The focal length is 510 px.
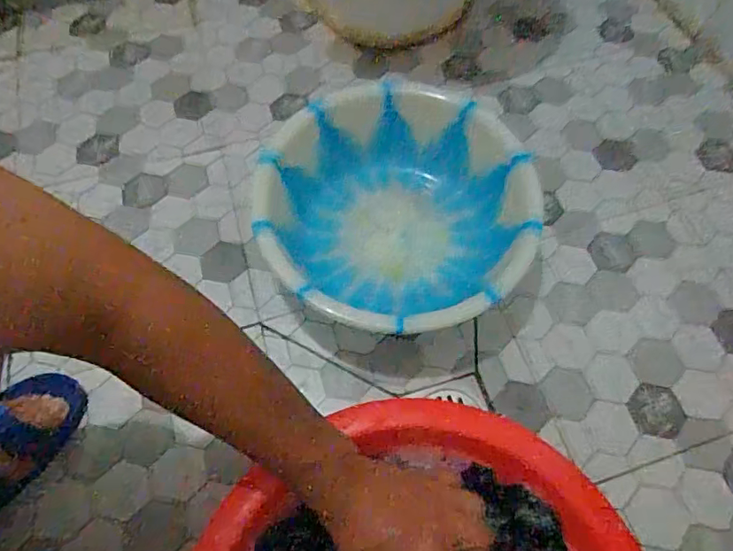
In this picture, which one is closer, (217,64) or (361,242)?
(361,242)

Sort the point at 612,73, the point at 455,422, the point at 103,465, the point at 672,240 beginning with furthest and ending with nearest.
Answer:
the point at 612,73 > the point at 672,240 > the point at 103,465 > the point at 455,422

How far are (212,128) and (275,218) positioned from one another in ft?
0.660

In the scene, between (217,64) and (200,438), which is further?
(217,64)

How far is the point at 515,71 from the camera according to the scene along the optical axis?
0.875 meters

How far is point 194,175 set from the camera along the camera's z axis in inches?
30.42

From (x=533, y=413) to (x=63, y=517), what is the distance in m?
0.521

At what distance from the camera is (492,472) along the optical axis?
49.9cm

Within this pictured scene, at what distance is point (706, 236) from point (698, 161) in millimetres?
138

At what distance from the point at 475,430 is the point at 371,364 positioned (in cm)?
17.9

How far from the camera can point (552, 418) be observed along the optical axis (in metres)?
0.608

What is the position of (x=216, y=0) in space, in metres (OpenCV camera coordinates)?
(-0.294, -0.538, 0.987)

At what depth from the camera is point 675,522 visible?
551 mm

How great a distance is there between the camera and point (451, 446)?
0.500m

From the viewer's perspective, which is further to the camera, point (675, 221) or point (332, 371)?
point (675, 221)

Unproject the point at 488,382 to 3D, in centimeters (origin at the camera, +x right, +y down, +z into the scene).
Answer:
(14.9, 12.9, 63.1)

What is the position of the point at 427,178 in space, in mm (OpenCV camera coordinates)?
(89, -143, 747)

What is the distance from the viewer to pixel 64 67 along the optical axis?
2.885 feet

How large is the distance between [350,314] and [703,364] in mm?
445

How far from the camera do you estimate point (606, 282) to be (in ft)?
2.223

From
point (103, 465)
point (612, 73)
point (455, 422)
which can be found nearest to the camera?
point (455, 422)

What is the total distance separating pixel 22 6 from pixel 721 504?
1.299 metres

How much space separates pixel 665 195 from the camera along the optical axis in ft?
2.413
